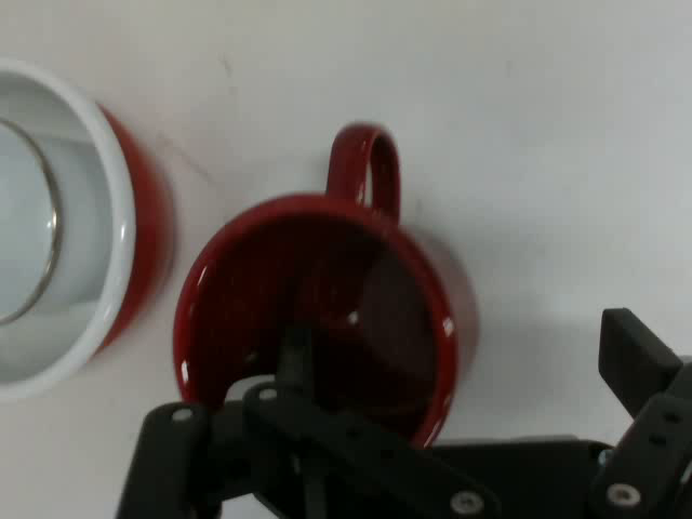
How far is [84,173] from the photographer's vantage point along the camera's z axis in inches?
11.80

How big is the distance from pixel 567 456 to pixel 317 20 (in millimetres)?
229

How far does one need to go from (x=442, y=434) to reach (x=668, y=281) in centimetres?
10.7

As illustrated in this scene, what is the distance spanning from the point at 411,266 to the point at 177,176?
0.159m

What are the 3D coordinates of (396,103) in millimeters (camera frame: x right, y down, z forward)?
(21, -66, 277)

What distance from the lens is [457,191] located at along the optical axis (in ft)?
0.884

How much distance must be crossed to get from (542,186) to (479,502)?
0.619 feet

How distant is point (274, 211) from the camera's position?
198mm

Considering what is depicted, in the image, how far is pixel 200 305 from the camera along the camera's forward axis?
219 mm

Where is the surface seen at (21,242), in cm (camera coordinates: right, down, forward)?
(-15.2, -0.8, 30.9)

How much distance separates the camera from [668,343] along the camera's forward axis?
248 millimetres

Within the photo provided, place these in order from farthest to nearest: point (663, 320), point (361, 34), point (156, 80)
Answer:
1. point (156, 80)
2. point (361, 34)
3. point (663, 320)

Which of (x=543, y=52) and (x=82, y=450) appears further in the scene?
(x=82, y=450)

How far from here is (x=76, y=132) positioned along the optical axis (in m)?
0.296

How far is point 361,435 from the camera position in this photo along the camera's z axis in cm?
11.5

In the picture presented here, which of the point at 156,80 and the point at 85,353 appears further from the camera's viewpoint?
the point at 156,80

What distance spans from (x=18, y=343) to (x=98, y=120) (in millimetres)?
120

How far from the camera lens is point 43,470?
0.341m

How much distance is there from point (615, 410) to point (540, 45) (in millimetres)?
145

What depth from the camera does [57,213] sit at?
0.997ft

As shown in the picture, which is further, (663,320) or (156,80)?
(156,80)

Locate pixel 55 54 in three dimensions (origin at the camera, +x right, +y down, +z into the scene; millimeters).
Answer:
(-145, -102, 329)

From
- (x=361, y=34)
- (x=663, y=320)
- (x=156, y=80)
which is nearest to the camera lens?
(x=663, y=320)
